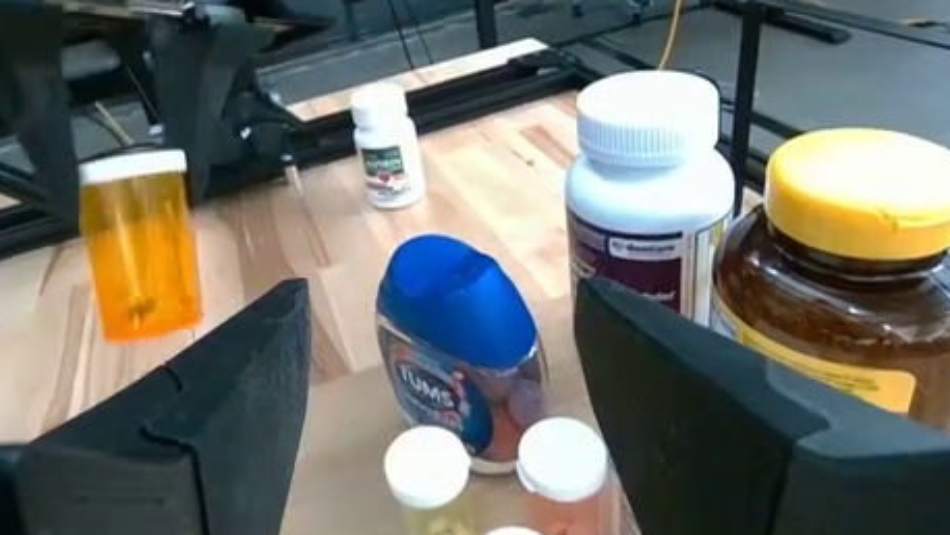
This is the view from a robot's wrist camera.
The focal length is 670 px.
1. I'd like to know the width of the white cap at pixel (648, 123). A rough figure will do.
It measures about 5 cm.
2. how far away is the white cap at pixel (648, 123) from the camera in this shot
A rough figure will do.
Roughly 24 cm.
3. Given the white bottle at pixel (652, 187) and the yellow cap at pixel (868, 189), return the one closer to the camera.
The yellow cap is closer to the camera.
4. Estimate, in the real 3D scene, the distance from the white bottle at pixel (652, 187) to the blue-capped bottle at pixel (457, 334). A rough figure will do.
roughly 9 cm
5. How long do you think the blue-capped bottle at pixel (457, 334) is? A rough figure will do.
It measures roughly 9 cm.
